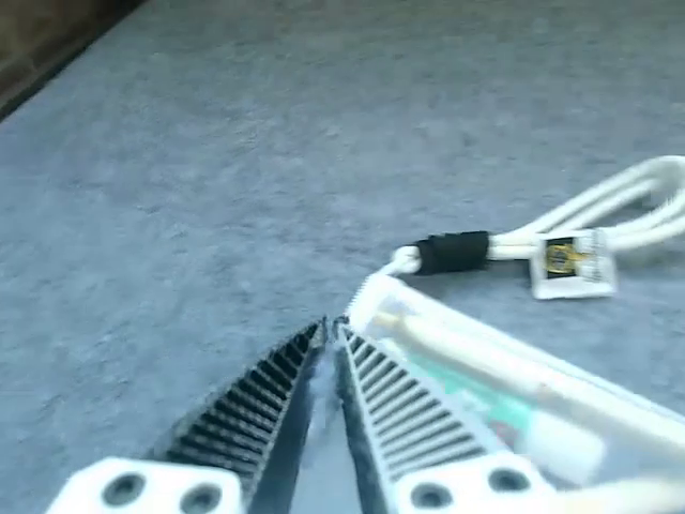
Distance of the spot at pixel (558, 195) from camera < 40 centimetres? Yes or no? Yes.
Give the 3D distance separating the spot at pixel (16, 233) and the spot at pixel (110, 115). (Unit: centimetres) Looks like 14.4 centimetres.
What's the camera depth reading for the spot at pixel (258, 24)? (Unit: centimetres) Estimated at 49.8 centimetres.
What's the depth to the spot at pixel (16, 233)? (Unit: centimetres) Roughly 38.2 centimetres from the viewpoint.
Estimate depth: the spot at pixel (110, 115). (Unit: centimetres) Depth: 45.9 centimetres.
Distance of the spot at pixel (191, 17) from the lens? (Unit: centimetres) I'd estimate 54.3 centimetres.
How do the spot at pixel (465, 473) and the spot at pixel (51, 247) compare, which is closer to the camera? Looks like the spot at pixel (465, 473).
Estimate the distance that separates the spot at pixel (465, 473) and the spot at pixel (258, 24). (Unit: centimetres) Best guess: 51.2 centimetres.
